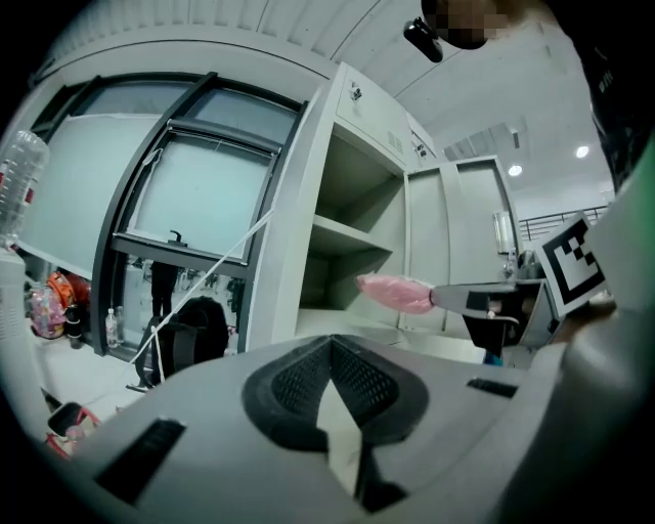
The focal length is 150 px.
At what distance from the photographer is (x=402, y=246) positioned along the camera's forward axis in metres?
0.375

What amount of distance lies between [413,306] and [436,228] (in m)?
0.236

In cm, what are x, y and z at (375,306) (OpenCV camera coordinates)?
(13.2, 12.9, 41.6)

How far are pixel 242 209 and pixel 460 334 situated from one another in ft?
3.582

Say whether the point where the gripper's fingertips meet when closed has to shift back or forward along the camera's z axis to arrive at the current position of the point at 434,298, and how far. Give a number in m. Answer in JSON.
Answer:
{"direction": "forward", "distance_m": 0.056}

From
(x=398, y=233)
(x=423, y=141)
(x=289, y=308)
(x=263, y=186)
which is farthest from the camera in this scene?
(x=263, y=186)

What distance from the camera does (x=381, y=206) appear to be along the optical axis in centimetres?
47.7

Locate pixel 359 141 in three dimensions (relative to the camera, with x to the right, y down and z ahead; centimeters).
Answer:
(7.5, -28.6, 31.2)

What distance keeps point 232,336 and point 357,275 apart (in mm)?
786

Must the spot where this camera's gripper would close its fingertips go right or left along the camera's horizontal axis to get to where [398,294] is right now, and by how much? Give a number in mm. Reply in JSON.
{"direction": "right", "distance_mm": 79}

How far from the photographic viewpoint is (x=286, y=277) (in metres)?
0.199

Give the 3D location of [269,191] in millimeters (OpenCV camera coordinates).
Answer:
(-364, -431, 879)

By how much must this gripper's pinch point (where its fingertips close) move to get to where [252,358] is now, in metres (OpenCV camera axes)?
(-0.049, 0.000, -0.039)

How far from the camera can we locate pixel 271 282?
0.257 metres

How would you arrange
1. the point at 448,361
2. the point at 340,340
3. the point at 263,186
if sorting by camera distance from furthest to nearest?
the point at 263,186, the point at 340,340, the point at 448,361

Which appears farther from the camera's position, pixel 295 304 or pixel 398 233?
pixel 398 233

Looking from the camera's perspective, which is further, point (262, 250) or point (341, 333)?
point (262, 250)

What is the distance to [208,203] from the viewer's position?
0.744 m

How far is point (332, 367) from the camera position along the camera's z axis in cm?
10.0

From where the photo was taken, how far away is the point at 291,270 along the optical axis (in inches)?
7.98

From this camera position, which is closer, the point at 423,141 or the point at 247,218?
the point at 423,141

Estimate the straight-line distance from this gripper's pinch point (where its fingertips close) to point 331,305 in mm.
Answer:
522

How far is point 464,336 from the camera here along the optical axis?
0.740 ft

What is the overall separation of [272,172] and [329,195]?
22.57 inches

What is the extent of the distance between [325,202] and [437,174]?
0.457m

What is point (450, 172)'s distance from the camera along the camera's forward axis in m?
0.299

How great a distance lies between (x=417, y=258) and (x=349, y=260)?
0.270m
